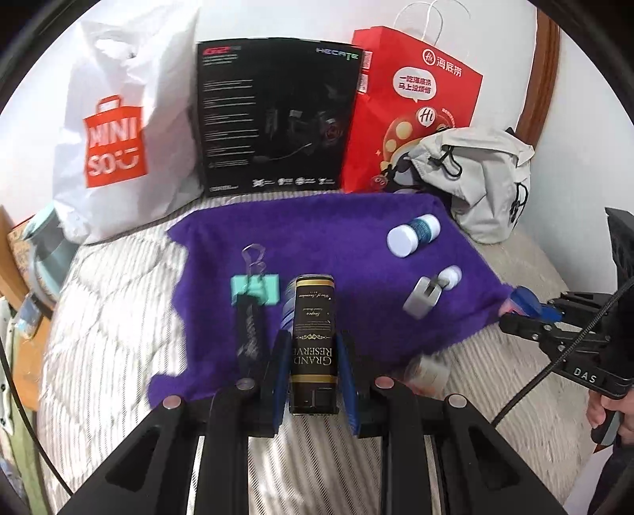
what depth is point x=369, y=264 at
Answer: Maybe 27.0 cm.
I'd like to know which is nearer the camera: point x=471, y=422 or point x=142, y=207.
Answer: Point x=471, y=422 is the nearer one.
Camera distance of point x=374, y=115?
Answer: Around 27.7 cm.
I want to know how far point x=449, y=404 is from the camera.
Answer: 6.3 cm from the camera.
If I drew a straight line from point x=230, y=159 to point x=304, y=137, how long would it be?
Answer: approx 10.6 cm
